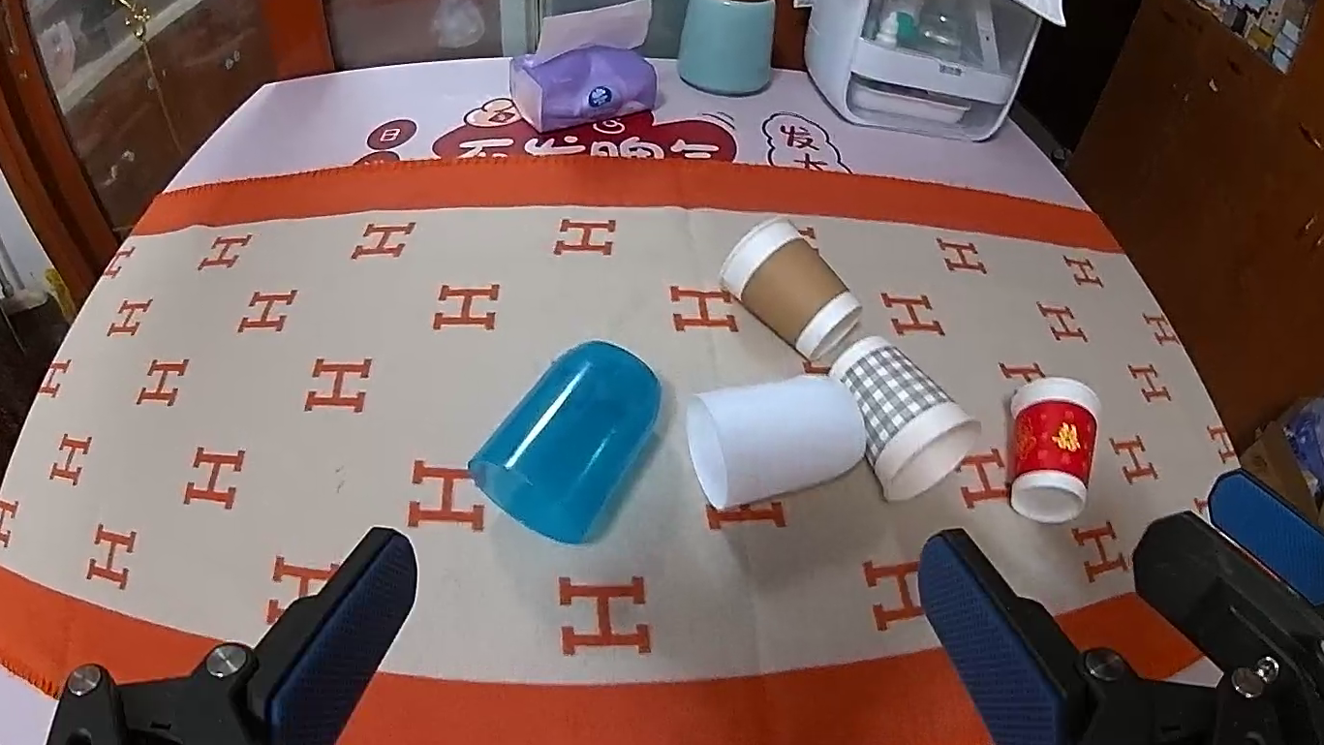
<question>With one ping from a sonar on the camera, would it pick up the echo off the translucent blue cup at column 565, row 453 before the one off the teal canister?</question>
<answer>Yes.</answer>
<question>From the camera's view, which of the two is not the rightmost: the teal canister or the red cup at column 1054, row 410?</question>
<answer>The teal canister.</answer>
<question>If this photo were mirrored left-to-right, would the teal canister then appear to the right of the red cup at column 1054, row 410?</question>
<answer>Yes.</answer>
<question>If the image is covered over from the bottom upward, is the red cup at column 1054, row 410 hidden before the teal canister?</question>
<answer>Yes.</answer>
<question>If rows were numbered upward starting from the bottom edge, which of the translucent blue cup at column 565, row 453 or the teal canister would be in a higher-numbered row?</question>
<answer>The teal canister.</answer>
